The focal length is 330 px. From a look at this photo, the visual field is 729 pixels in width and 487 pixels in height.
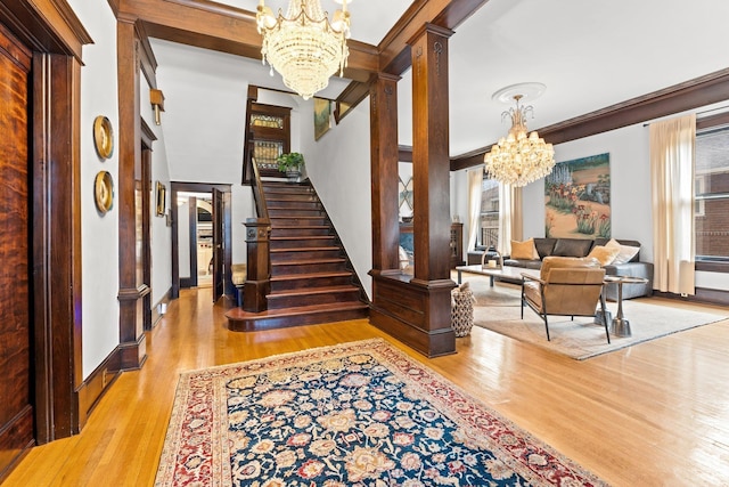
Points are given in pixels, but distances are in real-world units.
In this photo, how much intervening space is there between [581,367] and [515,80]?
388 centimetres

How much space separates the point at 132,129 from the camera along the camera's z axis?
2.79 meters

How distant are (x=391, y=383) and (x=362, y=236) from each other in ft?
7.69

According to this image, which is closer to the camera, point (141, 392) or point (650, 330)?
point (141, 392)

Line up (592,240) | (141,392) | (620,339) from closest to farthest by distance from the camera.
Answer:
1. (141,392)
2. (620,339)
3. (592,240)

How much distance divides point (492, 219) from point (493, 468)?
8175mm

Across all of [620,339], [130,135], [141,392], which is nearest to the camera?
[141,392]

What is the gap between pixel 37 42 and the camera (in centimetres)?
175

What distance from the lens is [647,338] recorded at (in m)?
3.44

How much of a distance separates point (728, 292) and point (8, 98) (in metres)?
7.80

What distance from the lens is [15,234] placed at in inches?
66.4

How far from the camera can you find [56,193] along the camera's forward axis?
1840mm

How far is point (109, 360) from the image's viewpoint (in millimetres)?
2449

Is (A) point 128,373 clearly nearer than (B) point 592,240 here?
Yes

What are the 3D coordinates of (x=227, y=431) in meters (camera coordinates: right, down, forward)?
(-0.77, 1.06, 1.87)

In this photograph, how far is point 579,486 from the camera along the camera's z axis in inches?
56.4

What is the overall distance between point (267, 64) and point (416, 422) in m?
4.37

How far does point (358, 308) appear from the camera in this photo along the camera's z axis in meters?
4.25

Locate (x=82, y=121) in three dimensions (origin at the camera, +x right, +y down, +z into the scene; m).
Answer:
(-1.76, -0.76, 2.06)

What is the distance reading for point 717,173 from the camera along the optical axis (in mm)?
4906

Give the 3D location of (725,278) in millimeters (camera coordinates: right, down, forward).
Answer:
(5245, 514, 4809)

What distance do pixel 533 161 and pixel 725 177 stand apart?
269 centimetres

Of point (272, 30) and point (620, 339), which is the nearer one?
point (272, 30)
